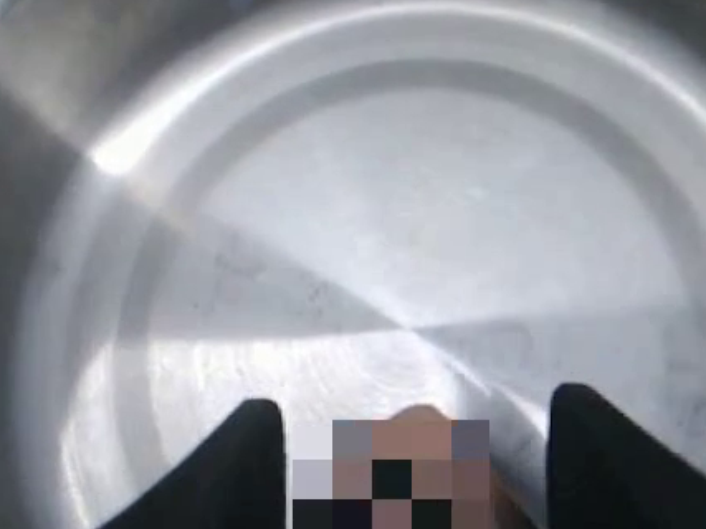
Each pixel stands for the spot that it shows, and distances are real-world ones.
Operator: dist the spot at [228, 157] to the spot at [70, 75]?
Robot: 34 mm.
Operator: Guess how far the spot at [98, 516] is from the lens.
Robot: 154 mm.
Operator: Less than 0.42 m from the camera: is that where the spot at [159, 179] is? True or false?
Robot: True.
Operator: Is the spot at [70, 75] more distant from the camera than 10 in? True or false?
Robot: False.
